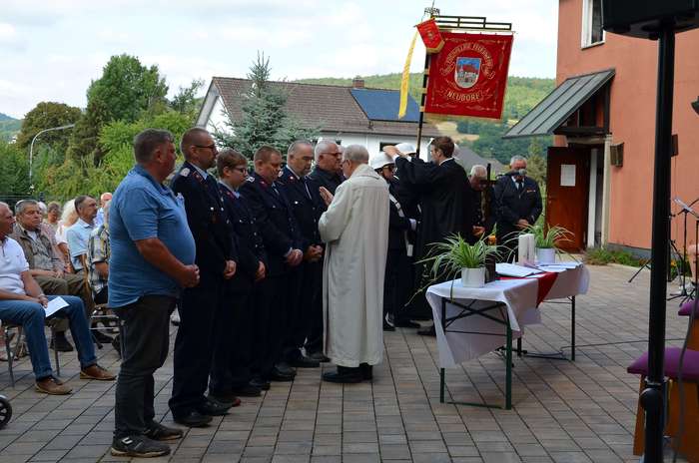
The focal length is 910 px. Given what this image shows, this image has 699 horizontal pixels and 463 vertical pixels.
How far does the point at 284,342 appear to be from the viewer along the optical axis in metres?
8.12

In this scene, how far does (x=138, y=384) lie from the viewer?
18.1 feet

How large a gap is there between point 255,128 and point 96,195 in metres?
22.3

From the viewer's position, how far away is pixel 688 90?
1783 cm

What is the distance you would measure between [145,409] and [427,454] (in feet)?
6.06

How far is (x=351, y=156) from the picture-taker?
306 inches

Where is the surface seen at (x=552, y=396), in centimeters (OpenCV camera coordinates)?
(160, 130, 719)

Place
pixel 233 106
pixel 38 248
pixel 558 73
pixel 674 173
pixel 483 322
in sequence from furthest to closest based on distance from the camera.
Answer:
pixel 233 106 → pixel 558 73 → pixel 674 173 → pixel 38 248 → pixel 483 322

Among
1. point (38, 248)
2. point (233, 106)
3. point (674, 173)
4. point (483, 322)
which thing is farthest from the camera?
point (233, 106)

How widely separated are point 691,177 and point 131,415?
1464cm

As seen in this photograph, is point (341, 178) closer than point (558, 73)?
Yes

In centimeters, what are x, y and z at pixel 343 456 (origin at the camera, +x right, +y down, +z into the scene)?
(-4, 136, 549)

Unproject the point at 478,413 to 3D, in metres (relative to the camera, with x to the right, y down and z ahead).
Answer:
(0.94, 1.32, 6.63)

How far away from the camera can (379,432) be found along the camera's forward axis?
606 cm

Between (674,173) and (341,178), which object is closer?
(341,178)

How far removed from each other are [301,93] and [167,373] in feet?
177

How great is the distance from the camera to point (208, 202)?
239 inches

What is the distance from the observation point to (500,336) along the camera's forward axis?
7.38m

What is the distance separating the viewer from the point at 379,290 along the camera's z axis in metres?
7.74

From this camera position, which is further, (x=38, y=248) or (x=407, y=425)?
(x=38, y=248)

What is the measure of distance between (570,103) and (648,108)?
2152 millimetres

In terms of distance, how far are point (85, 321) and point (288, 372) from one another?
178 cm

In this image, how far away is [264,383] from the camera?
7383mm
